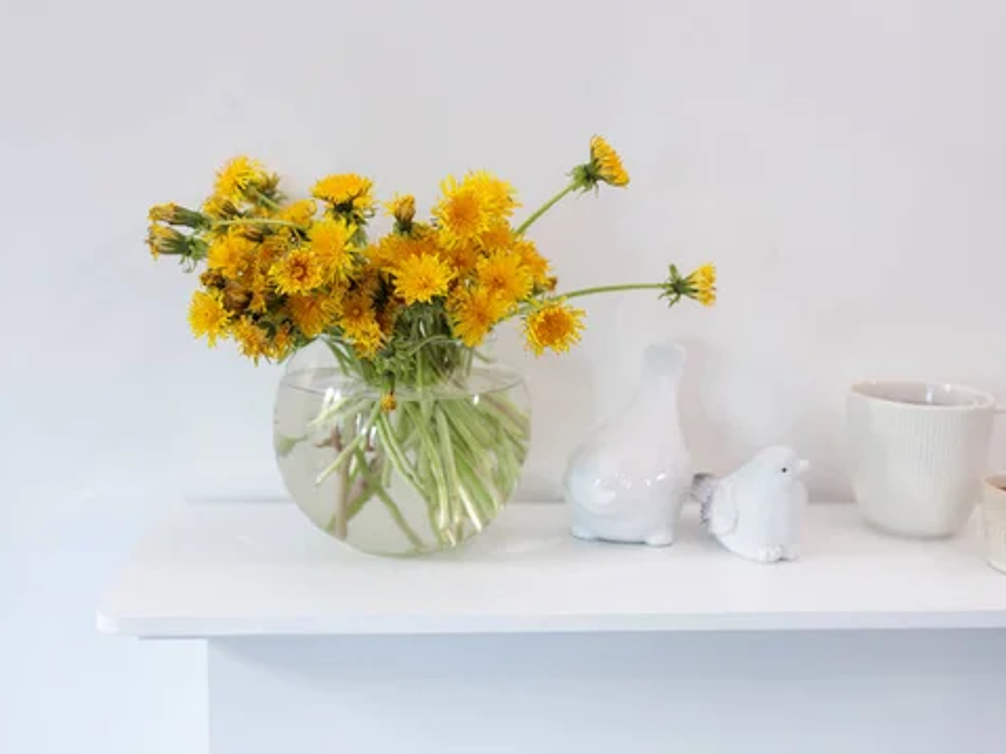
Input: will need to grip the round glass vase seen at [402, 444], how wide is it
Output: Looks like 0.148 m.
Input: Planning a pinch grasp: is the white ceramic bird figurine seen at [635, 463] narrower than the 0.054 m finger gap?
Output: No
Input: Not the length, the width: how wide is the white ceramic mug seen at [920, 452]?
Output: I'd estimate 0.089 m.
